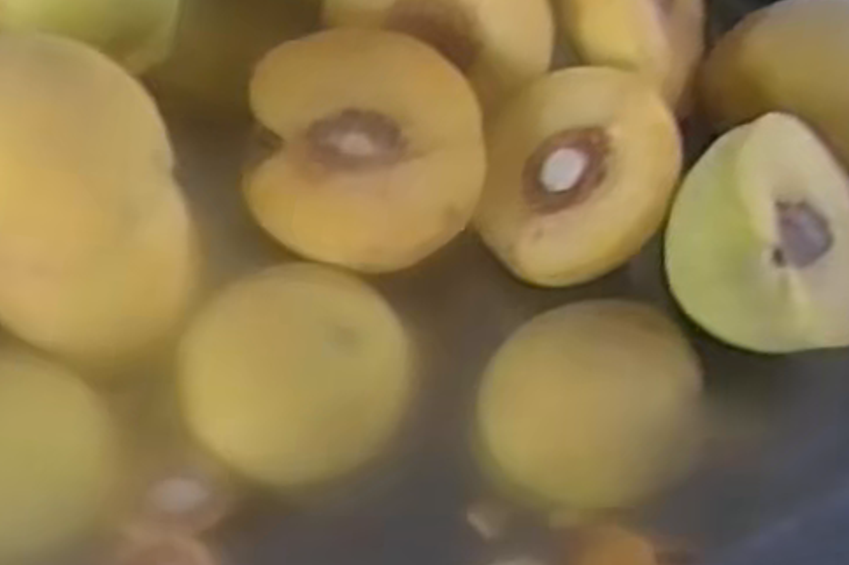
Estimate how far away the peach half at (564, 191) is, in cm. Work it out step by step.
Opposite edges: (578, 66), (576, 285)
Physical size ≈ 6.6 cm
Size in pixels = √((578 - 576)² + (285 - 66)²) = 219 px
Focal length ≈ 1240 px
Distance from the camera = focal length × physical size / size in pixels = 1240 × 6.6 / 219 = 37.4 cm
